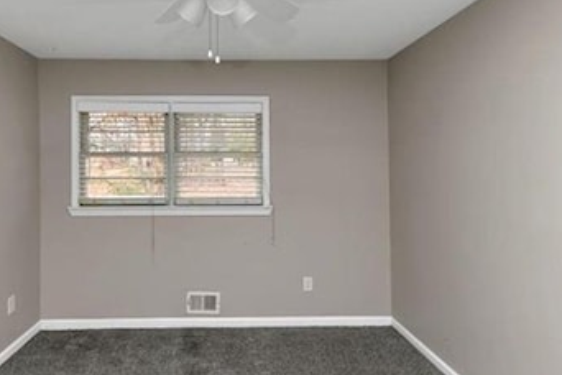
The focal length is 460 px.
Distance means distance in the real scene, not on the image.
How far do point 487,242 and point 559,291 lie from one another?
23.2 inches

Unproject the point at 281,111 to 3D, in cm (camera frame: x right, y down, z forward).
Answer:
(-1, -70, 421)

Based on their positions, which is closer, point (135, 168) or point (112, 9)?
point (112, 9)

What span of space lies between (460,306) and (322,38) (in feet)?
6.84

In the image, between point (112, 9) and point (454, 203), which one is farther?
point (454, 203)

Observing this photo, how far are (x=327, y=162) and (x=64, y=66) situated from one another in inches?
99.4

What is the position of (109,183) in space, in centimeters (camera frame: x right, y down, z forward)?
(-157, -4, 407)

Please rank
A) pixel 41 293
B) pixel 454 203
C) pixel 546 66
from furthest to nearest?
pixel 41 293, pixel 454 203, pixel 546 66

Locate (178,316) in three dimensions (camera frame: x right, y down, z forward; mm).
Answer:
(-936, 1148, 4147)

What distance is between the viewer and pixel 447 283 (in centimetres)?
336

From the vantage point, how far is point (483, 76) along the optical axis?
2.82 meters

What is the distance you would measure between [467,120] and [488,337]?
1296 millimetres

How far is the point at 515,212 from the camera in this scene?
8.56 feet

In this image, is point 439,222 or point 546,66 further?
point 439,222

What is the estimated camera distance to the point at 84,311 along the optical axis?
4.04 meters

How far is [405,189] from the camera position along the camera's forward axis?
13.2 ft

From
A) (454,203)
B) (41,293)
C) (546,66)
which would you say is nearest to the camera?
(546,66)

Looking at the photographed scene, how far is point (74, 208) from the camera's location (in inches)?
156

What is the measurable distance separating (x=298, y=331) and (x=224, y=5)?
126 inches

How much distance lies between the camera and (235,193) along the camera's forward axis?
13.9 feet

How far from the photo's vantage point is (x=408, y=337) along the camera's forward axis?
401 centimetres

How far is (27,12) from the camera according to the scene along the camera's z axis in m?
2.69

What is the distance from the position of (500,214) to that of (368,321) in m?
1.97
